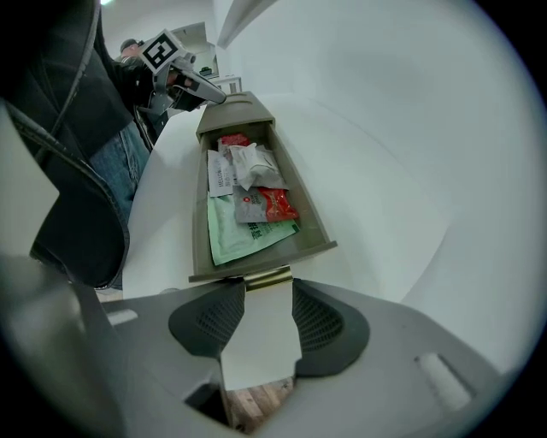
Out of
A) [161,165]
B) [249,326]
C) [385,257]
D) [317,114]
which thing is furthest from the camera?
[317,114]

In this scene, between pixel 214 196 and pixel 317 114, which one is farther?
pixel 317 114

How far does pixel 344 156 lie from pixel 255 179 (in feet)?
0.63

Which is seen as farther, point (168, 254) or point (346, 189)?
point (346, 189)

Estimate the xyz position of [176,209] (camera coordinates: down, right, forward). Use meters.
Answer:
(-0.011, -0.142, 0.167)

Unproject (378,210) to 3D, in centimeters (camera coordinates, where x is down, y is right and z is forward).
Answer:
(-0.9, 16.4, 16.5)

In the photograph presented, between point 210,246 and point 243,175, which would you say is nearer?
point 210,246

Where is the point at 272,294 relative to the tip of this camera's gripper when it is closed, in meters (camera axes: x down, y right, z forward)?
(0.026, 0.008, 0.012)

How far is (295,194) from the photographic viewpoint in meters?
0.15

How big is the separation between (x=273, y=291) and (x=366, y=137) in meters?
0.42

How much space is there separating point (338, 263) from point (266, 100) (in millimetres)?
586

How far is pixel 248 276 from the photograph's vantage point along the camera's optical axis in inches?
4.13

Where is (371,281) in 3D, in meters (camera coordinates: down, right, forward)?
(0.077, 0.118, 0.119)

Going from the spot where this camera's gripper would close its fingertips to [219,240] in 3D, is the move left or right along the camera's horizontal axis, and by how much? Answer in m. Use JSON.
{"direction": "left", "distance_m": 0.048}

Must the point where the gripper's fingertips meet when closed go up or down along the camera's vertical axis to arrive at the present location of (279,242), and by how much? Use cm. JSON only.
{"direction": "up", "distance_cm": 2.4}

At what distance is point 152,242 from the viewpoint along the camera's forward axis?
0.468ft

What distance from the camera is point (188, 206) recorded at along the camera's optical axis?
0.555 feet

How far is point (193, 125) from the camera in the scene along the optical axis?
1.030 feet

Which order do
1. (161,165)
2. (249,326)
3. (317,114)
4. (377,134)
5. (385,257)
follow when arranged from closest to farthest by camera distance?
(249,326) → (385,257) → (161,165) → (377,134) → (317,114)

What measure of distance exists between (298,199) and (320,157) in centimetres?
13.3

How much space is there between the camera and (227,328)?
0.244ft

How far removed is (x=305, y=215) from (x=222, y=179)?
0.11 metres

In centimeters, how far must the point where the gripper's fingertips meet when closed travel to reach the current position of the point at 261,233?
4.7

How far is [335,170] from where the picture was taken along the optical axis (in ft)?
0.66

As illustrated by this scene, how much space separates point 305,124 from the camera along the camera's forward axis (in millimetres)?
287

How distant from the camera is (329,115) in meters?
0.34

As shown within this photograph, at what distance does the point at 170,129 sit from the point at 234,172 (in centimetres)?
41.4
